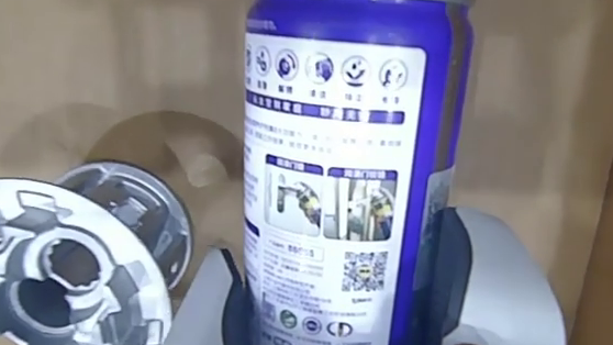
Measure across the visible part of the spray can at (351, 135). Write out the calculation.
Real size ~ 4.3 cm
Edge pixels: (245, 133), (457, 138)
Size in pixels = sqrt((457 - 245)**2 + (138 - 133)**2) = 212 px
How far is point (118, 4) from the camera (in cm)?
13.6
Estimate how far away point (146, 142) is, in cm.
15.0
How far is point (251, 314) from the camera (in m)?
0.117
